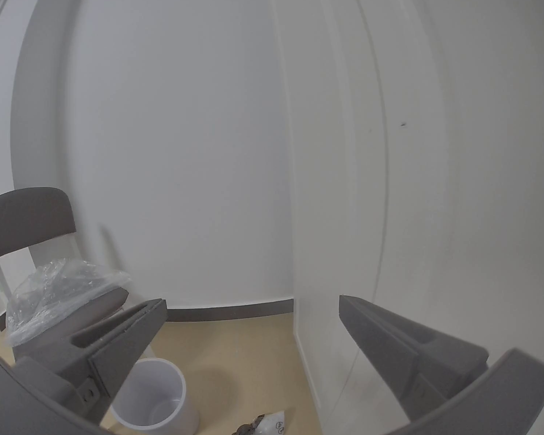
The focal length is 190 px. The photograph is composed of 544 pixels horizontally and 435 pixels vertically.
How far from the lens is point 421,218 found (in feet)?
0.44

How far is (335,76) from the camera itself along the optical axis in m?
0.21

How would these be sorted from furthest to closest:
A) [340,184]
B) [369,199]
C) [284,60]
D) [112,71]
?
[112,71] > [284,60] > [340,184] > [369,199]

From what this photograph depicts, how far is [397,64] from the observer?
0.377 feet

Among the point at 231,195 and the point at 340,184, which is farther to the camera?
the point at 231,195

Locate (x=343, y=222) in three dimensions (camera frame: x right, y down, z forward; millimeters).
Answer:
(105, 7, 271)

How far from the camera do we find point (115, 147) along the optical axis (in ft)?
1.97

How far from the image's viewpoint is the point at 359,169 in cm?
21.3

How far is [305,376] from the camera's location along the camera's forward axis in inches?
23.41

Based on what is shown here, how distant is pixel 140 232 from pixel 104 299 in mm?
380

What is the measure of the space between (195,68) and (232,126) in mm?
292

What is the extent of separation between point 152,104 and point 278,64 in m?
0.54

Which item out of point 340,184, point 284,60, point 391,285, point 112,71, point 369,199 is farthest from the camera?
point 112,71

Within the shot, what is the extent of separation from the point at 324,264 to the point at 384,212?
203 mm

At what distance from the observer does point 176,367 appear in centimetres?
40.6

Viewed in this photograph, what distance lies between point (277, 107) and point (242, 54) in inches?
10.44

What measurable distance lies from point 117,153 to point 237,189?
54.9 cm

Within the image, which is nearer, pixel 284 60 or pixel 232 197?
pixel 284 60

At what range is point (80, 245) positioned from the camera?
67.1 cm

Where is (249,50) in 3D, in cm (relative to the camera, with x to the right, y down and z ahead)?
(-7.3, -66.2, 58.4)

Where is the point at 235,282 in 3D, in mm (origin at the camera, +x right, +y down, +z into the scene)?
(-164, 303, 844)

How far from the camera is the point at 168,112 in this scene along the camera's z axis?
23.83 inches

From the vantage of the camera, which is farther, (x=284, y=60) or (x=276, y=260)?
(x=276, y=260)
